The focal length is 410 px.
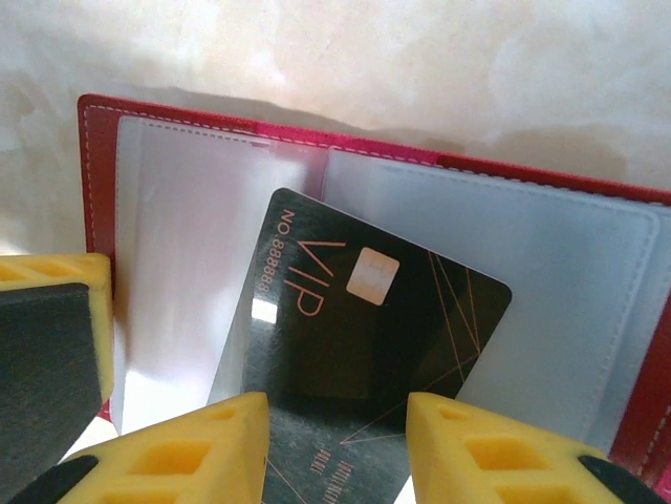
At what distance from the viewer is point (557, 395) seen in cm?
9.1

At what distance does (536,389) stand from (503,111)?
0.199 ft

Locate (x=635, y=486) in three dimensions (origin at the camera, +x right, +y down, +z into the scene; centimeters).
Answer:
(4.1, 3.1, 5.6)

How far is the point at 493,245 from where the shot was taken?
0.286ft

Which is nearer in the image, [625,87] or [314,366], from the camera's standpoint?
[625,87]

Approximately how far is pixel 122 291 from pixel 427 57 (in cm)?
10.9

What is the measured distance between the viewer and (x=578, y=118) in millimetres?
80

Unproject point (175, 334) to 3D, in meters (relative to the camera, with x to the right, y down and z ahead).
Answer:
(-0.048, 0.024, 0.125)

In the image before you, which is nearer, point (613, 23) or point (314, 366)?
point (613, 23)

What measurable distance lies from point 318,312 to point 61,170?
0.321 feet

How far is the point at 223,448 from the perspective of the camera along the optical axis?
2.61 inches

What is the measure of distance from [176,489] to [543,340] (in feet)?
0.250

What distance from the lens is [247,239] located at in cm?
10.7

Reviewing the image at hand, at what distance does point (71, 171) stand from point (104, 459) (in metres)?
0.099

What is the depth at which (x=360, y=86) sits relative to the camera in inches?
3.66

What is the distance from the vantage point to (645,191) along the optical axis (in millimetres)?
78

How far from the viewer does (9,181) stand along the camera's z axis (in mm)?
138

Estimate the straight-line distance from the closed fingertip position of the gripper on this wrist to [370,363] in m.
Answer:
0.013

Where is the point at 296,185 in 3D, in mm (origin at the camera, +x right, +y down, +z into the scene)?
(-10, -17, 101)

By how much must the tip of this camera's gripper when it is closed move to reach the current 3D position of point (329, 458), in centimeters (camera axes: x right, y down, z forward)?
(-0.2, 1.6, 1.0)

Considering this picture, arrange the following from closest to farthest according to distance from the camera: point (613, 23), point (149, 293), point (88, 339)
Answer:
point (613, 23), point (88, 339), point (149, 293)

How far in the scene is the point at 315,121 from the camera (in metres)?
0.098

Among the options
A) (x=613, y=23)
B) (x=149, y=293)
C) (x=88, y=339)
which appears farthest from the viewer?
(x=149, y=293)

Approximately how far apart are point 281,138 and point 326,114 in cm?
1.2

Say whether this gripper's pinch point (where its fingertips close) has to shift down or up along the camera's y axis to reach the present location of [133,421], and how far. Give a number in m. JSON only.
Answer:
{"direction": "down", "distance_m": 0.021}

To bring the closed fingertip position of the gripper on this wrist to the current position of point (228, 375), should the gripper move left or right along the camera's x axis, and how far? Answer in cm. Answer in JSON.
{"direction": "left", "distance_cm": 3.0}
